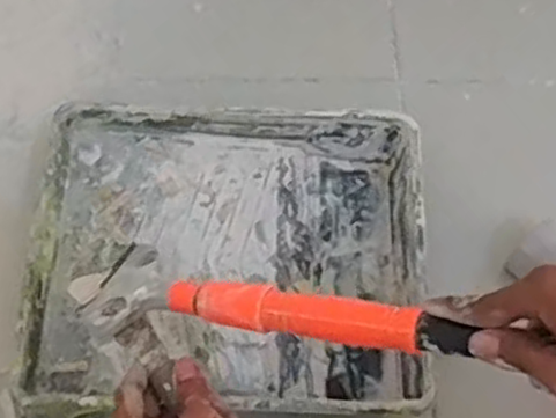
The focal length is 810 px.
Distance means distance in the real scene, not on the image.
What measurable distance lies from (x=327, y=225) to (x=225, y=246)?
106mm

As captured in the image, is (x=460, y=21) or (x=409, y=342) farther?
(x=460, y=21)

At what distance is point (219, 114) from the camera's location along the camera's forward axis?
2.509 ft

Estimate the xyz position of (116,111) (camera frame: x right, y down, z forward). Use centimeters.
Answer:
(-15.2, -9.1, 76.2)

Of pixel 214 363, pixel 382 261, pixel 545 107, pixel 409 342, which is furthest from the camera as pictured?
pixel 545 107

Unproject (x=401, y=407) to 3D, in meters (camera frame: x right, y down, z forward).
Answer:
(0.100, 0.160, 0.653)

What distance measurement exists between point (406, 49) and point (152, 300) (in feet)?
1.510

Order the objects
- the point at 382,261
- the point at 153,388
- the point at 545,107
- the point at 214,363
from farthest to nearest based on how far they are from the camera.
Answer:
1. the point at 545,107
2. the point at 382,261
3. the point at 214,363
4. the point at 153,388

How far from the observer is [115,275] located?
59.8 centimetres

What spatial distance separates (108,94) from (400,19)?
332 millimetres

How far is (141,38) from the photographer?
0.886 m

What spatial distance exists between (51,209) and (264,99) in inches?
10.15

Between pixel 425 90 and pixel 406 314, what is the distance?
16.99 inches

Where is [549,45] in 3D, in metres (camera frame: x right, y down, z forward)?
(0.299, -0.179, 0.875)

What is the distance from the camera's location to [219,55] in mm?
888

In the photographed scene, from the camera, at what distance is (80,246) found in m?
0.722

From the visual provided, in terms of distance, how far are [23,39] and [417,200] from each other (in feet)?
1.532

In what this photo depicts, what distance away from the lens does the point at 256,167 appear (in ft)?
2.553

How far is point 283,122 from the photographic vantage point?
777mm

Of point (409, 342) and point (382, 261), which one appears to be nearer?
point (409, 342)

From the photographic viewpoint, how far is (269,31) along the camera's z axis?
0.897 meters

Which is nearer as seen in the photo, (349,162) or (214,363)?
(214,363)

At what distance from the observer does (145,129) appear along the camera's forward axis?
2.569ft
